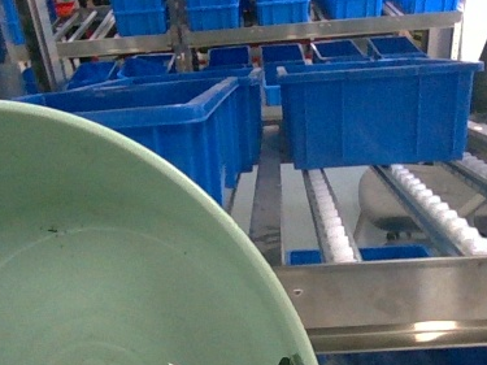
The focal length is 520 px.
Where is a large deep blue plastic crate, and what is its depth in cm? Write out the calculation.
Pixel: (377, 111)
Edges: (283, 117), (467, 110)
Span in the image = √((467 - 283)² + (117 - 110)²) = 184 px
Real span ≈ 33.1 cm
Distance = focal length × real span / span in the image = 520 × 33.1 / 184 = 93.5 cm
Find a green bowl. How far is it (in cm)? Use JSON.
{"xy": [65, 334], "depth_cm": 12.1}
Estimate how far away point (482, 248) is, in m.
0.54
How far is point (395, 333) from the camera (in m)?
0.54
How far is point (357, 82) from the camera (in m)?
0.90
